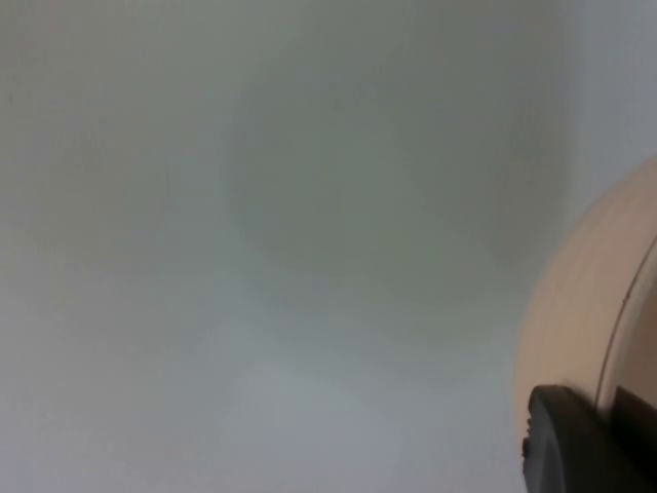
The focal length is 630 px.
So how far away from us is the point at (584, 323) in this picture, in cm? 11.1
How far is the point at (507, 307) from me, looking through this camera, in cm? 27.6
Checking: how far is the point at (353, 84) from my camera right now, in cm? 24.4
